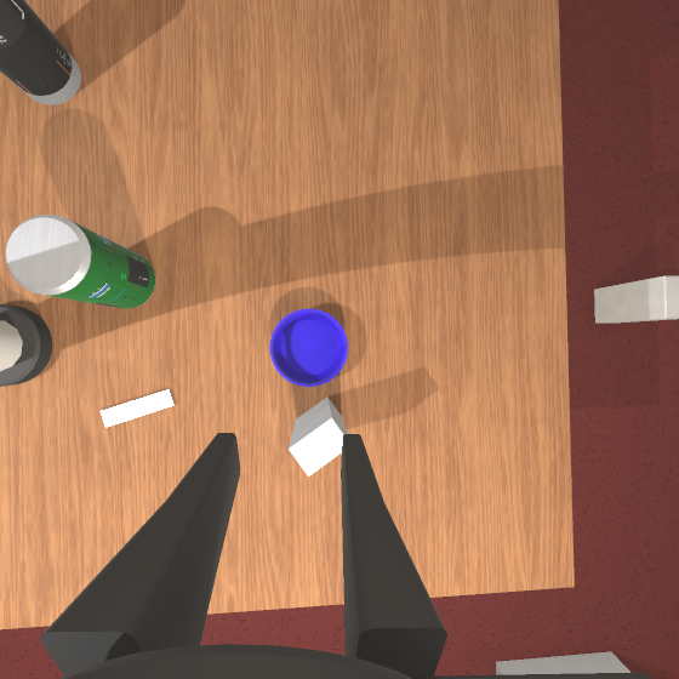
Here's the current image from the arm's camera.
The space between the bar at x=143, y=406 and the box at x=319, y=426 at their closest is 142 millimetres.
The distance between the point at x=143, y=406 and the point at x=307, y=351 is 199 millimetres.
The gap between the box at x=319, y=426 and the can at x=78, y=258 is 221 millimetres.
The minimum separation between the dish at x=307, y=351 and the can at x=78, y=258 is 148 millimetres.
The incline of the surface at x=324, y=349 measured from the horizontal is 0°.
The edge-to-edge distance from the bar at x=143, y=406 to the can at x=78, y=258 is 101 millimetres.
